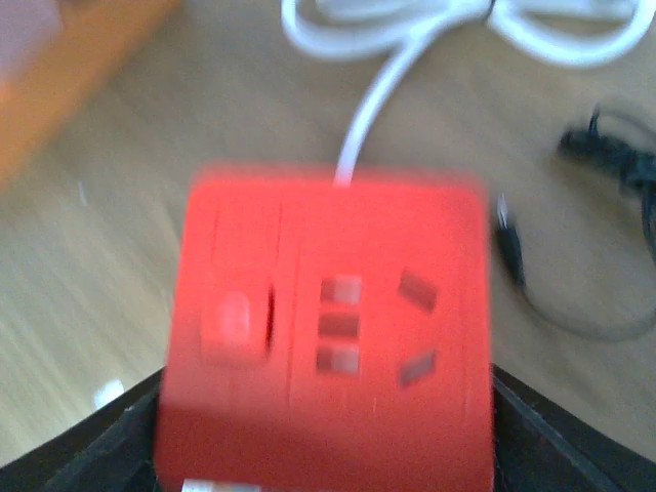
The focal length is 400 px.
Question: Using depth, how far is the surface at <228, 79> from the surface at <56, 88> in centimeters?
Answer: 7.7

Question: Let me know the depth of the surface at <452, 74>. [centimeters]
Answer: 19.2

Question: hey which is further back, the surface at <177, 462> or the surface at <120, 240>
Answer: surface at <120, 240>

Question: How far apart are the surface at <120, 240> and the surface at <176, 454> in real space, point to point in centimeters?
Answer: 13.4

